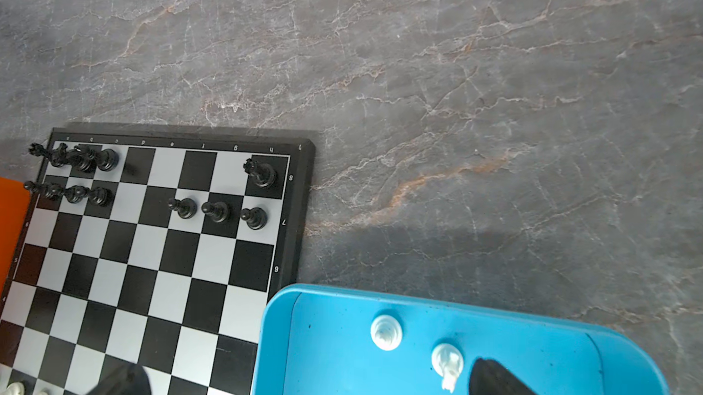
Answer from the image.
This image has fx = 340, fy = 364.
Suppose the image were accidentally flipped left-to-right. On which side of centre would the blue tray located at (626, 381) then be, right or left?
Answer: left
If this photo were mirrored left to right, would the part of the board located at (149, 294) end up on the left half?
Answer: no
